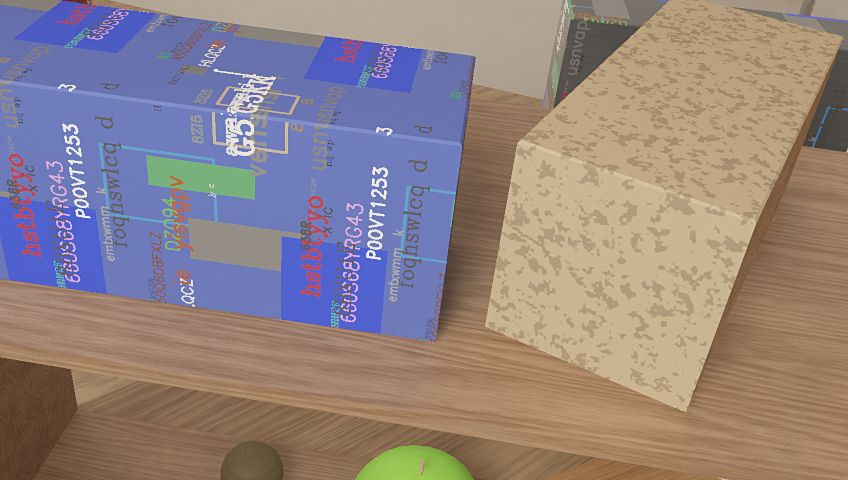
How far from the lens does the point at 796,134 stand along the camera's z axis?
0.291m

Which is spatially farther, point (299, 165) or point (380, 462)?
point (380, 462)

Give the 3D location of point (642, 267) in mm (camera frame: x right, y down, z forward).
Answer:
(65, 8, 268)

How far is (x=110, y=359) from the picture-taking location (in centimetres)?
28.1

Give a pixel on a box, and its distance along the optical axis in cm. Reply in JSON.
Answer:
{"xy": [656, 194], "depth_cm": 25.4}

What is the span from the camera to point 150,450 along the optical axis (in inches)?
24.03

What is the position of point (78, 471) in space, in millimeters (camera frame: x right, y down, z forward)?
(-227, 152, 590)

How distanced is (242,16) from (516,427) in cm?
304.6

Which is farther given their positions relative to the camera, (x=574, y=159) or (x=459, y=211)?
(x=459, y=211)

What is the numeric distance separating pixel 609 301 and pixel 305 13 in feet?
9.548

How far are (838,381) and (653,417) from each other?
7.3cm

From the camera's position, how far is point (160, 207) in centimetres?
28.2

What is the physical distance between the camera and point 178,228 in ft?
0.939

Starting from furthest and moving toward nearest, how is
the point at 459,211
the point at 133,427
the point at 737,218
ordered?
1. the point at 133,427
2. the point at 459,211
3. the point at 737,218

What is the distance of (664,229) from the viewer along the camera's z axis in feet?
0.847

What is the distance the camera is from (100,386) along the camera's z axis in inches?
67.51

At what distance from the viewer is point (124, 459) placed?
602mm

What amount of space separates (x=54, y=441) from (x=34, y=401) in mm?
51
